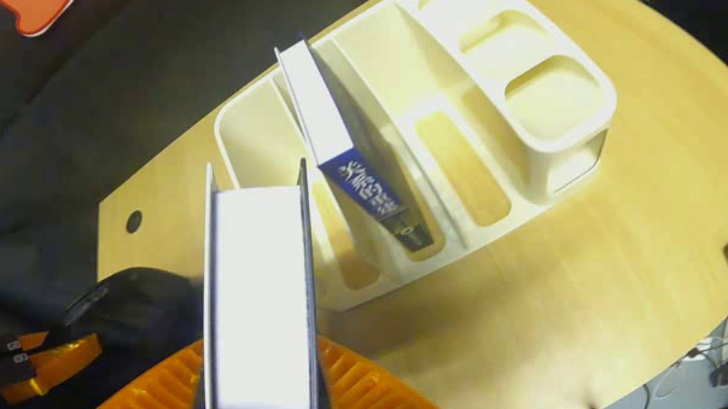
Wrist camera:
If I'm looking through this camera, how far away is the white softcover book seen at column 260, row 308?
A: 56 millimeters
B: 25 millimeters
C: 12 millimeters
D: 122 millimeters
D
Could you estimate how far the bookshelf seen at column 499, row 66 is from the camera?
A: 175 millimeters
B: 93 millimeters
C: 332 millimeters
C
Which one is closer up, the spot at column 80, row 140 or the spot at column 233, row 269?
A: the spot at column 80, row 140
B: the spot at column 233, row 269
B
How much distance separates the camera from the spot at column 438, row 9?
A: 758 millimeters
B: 76 millimeters
C: 353 millimeters
D: 164 millimeters
C
Give the depth of the spot at column 460, row 228 relative to the camera.
A: 277 millimeters
B: 178 millimeters
C: 115 millimeters
D: 430 millimeters
D
the depth at the spot at column 380, row 403?
A: 208 millimeters
B: 99 millimeters
B
Tell me if the spot at column 534, row 345 is beyond 700 millimeters from the camera.
A: Yes
B: No
B
